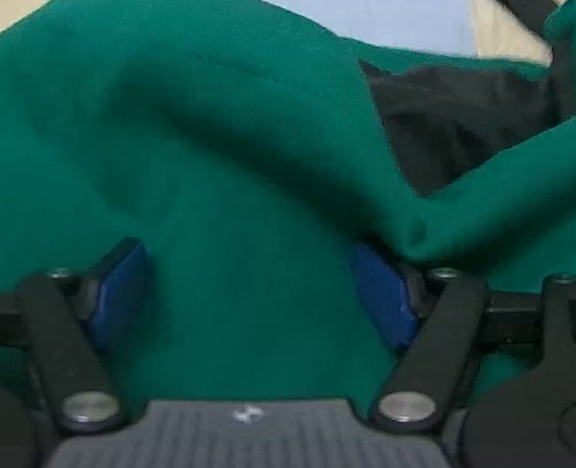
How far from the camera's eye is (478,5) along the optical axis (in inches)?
12.14

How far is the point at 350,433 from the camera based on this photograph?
60 millimetres

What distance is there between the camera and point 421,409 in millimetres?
64

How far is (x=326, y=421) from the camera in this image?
62 millimetres

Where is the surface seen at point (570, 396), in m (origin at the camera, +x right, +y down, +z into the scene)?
(0.037, 0.023, 0.061)

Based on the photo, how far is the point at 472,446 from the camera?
0.184 feet

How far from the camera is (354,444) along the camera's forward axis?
58mm

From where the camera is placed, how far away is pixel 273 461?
0.056 m

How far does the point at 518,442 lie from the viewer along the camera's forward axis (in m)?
0.055

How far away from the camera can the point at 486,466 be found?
53mm
